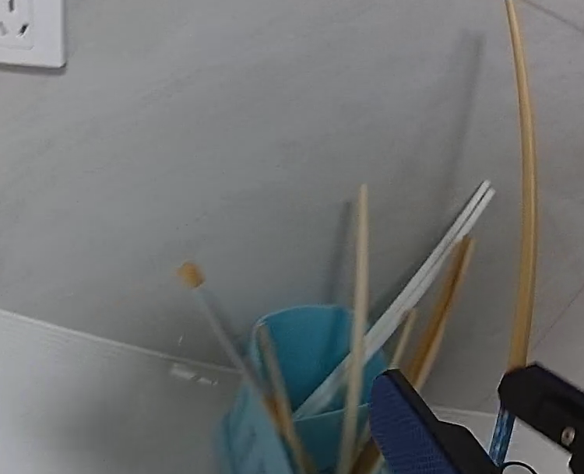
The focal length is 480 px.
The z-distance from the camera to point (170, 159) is 10.6 inches.
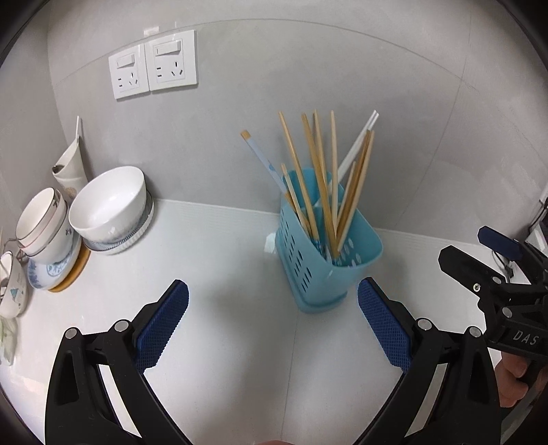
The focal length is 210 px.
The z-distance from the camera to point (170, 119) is 11.0 inches.
